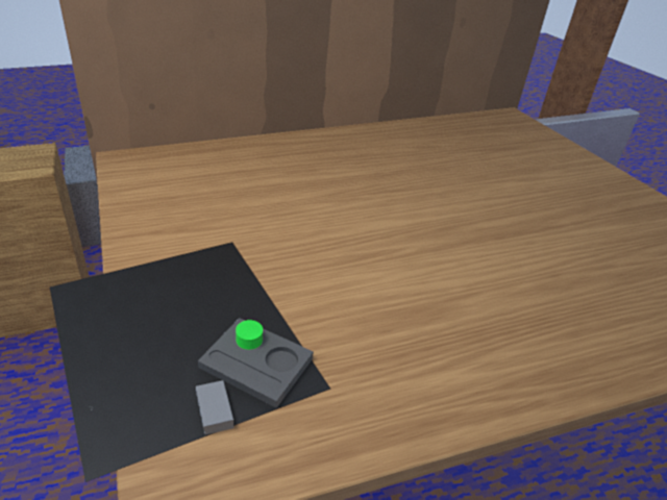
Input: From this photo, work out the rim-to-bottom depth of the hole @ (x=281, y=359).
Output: 0.9 centimeters
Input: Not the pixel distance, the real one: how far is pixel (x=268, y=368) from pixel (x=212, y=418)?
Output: 10.3 centimeters
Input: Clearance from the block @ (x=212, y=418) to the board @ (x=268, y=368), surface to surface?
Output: 1.1 centimeters
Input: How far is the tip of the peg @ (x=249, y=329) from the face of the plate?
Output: 1.9 centimeters
